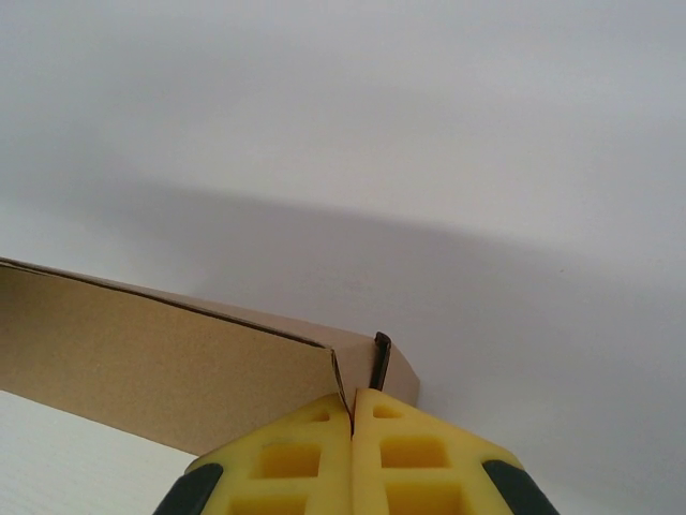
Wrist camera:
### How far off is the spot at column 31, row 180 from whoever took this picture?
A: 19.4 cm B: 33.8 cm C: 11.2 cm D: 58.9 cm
B

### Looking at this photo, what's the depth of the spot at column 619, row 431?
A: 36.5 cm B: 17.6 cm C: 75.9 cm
B

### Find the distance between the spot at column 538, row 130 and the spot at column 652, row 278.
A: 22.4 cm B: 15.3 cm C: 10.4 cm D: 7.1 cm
C

